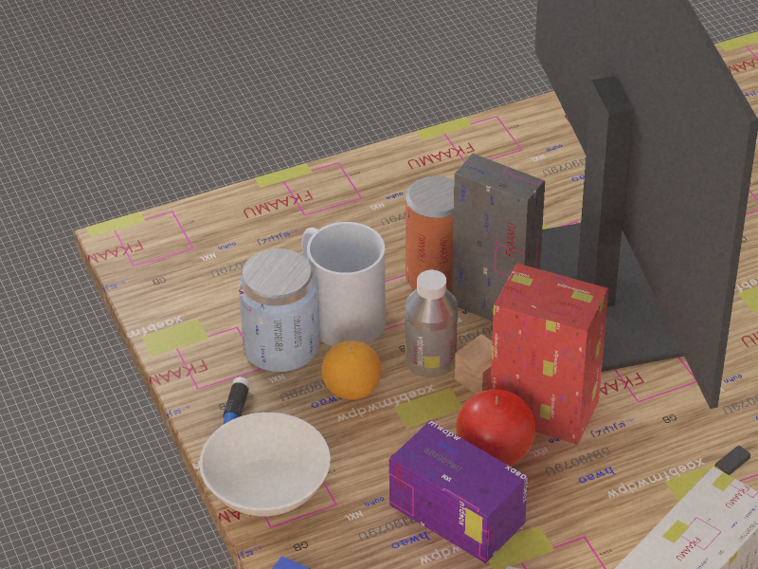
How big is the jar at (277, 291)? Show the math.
Physical size ≈ 12.8 cm
Endpoints: (275, 248), (282, 370)
Apparent size = sqrt((282 - 275)^2 + (370 - 248)^2) = 122 px
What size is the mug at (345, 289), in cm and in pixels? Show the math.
Physical size ≈ 12.5 cm
Endpoints: (342, 222), (348, 340)
Apparent size = sqrt((348 - 342)^2 + (340 - 222)^2) = 118 px
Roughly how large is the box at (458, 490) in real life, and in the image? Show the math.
Physical size ≈ 14.1 cm
Endpoints: (395, 452), (519, 528)
Apparent size = sqrt((519 - 395)^2 + (528 - 452)^2) = 145 px
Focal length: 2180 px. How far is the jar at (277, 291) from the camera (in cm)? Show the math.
Depth = focal length * physical size / apparent size = 2180 * 12.8 / 122 = 228.7 cm
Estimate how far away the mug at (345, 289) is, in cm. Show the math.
Depth = focal length * physical size / apparent size = 2180 * 12.5 / 118 = 230.9 cm
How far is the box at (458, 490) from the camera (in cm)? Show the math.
Depth = focal length * physical size / apparent size = 2180 * 14.1 / 145 = 212.0 cm
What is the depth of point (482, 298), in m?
2.31
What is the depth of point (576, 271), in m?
2.37
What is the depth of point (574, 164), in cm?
251.6
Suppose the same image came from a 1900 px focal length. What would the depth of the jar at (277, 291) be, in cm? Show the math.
Depth = focal length * physical size / apparent size = 1900 * 12.8 / 122 = 199.3 cm
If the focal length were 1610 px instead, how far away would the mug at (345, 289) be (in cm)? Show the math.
Depth = focal length * physical size / apparent size = 1610 * 12.5 / 118 = 170.6 cm
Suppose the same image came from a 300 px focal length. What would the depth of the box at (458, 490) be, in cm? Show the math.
Depth = focal length * physical size / apparent size = 300 * 14.1 / 145 = 29.2 cm
